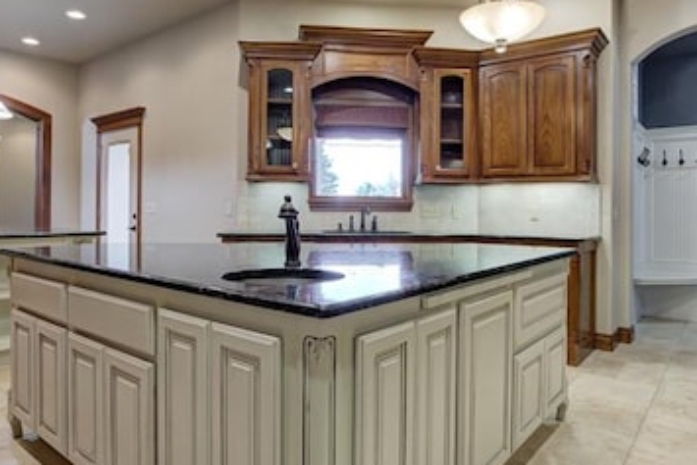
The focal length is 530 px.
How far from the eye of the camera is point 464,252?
8.65 feet

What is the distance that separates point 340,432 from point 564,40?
4.01m

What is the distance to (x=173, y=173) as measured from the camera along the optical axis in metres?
5.46

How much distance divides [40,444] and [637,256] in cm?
523

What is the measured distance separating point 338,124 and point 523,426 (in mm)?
3305

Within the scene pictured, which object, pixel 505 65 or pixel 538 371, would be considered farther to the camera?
pixel 505 65

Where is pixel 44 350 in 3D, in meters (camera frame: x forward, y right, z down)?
(2.16, -1.26, 0.48)

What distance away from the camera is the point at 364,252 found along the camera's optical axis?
2.70 m

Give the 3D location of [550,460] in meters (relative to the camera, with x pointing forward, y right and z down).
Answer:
(2.49, 0.90, 1.02)

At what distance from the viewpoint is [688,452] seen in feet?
8.51

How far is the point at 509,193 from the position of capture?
4948mm

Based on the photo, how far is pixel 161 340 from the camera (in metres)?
1.59

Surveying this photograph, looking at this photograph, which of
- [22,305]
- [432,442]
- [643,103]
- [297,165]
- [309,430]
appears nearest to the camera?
[309,430]

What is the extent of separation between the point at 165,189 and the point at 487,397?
447 centimetres

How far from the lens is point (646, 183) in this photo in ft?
18.5

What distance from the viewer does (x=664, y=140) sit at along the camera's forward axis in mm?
5612

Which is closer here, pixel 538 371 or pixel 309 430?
pixel 309 430

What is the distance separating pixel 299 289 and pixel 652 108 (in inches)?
224

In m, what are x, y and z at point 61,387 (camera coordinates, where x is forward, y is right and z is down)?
(2.06, -1.13, 0.60)

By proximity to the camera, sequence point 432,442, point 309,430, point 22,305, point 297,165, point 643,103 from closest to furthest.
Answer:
point 309,430 < point 432,442 < point 22,305 < point 297,165 < point 643,103

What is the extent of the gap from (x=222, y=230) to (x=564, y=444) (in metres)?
3.43

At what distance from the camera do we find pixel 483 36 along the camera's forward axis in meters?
3.04

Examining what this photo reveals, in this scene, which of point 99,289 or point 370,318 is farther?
point 99,289
